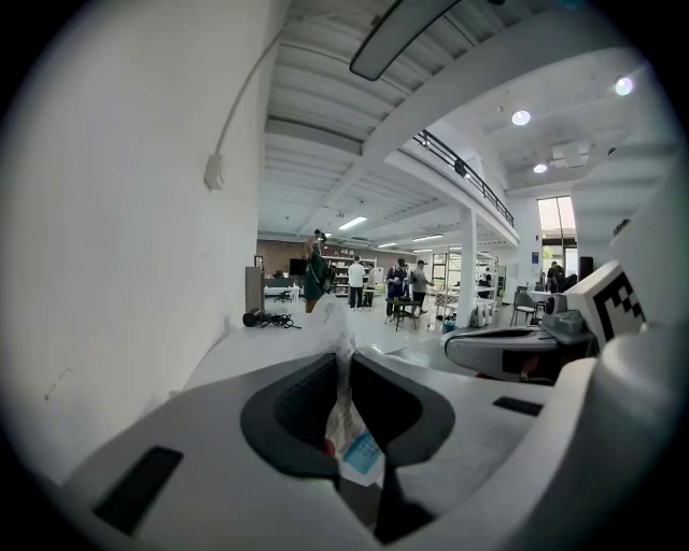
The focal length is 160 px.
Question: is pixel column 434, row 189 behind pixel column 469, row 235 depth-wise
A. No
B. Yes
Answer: A

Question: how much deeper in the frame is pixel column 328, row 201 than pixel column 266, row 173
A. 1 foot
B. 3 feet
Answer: B

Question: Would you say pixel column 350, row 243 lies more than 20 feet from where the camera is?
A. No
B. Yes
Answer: A

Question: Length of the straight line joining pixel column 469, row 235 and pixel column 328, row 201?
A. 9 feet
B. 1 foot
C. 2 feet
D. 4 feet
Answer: A

